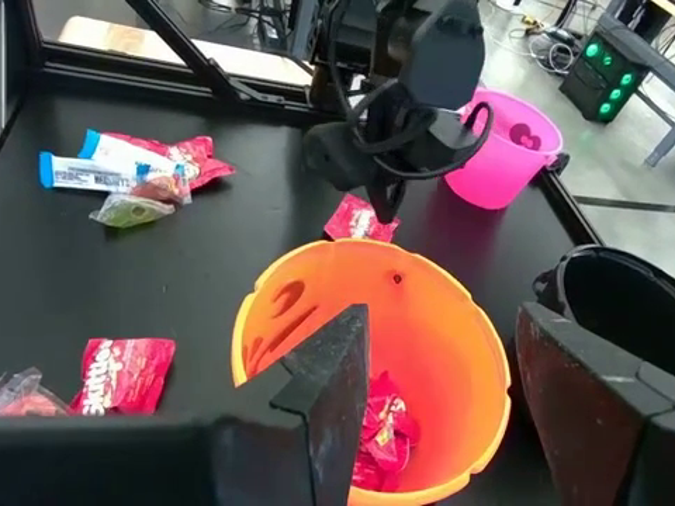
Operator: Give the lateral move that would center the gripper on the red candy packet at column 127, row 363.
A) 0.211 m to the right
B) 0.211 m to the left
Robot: B
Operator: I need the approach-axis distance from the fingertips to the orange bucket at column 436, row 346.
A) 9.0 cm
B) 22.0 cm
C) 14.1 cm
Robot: B
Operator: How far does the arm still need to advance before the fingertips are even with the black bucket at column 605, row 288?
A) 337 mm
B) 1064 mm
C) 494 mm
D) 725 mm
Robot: A
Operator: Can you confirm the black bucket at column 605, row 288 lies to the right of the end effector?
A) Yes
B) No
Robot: A
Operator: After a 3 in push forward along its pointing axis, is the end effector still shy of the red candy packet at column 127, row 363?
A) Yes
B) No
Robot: A
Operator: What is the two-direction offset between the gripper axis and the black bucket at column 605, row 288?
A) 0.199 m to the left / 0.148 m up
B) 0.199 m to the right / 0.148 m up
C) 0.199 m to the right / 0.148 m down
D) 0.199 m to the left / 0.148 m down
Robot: C
